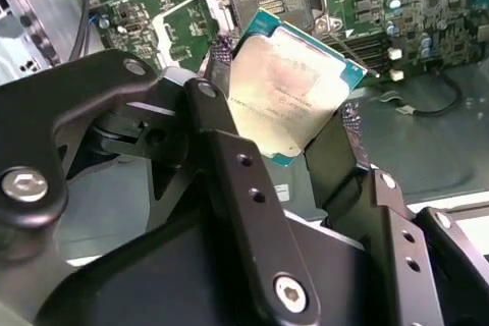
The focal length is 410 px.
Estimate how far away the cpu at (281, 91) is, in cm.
14.5
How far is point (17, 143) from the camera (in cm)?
6.7
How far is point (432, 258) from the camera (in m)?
0.105
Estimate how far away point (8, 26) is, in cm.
26.1
